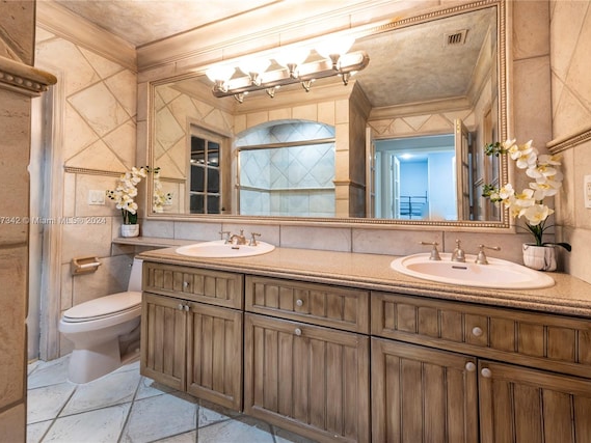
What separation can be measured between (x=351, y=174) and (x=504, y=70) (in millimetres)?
922

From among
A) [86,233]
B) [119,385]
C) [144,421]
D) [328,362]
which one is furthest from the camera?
[86,233]

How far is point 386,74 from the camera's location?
5.71 feet

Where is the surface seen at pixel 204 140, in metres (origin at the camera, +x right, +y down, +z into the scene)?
(-0.73, -0.65, 2.38)

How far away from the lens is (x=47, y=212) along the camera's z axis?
212cm

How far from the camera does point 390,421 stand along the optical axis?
3.74 feet

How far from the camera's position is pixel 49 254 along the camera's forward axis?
2124 millimetres

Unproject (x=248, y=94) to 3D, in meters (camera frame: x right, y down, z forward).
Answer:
(-0.34, -0.92, 2.15)

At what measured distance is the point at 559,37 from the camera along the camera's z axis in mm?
1266

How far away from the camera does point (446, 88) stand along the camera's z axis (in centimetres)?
158

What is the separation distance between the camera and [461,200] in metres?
1.55

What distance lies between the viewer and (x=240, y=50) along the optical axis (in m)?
2.18

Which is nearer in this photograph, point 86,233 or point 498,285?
point 498,285

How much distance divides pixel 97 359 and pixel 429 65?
2.72 metres

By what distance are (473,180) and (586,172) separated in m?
0.51

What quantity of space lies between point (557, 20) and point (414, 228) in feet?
3.70

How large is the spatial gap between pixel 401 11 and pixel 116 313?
2.52 m

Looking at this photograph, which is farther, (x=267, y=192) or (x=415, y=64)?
(x=267, y=192)

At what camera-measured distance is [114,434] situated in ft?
4.88

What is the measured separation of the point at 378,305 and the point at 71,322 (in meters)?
1.81

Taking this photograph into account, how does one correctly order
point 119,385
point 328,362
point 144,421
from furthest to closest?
1. point 119,385
2. point 144,421
3. point 328,362

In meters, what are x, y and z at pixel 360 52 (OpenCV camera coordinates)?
(0.40, -1.03, 1.77)
